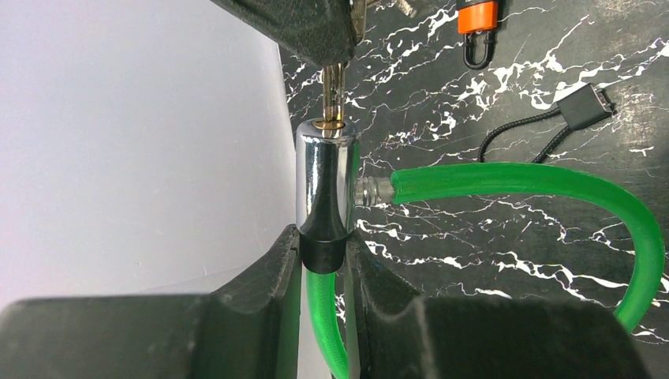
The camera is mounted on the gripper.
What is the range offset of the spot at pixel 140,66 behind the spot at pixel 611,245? Close to 27.8 centimeters.
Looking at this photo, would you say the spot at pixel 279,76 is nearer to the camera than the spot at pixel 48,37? No
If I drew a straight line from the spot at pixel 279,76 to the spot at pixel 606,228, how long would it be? Approximately 64.4 centimeters.
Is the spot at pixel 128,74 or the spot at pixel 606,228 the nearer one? The spot at pixel 606,228, I think.
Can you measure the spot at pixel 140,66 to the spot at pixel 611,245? Close to 72.7 centimeters.
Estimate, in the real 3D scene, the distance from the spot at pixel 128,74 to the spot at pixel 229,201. 28.8 centimeters
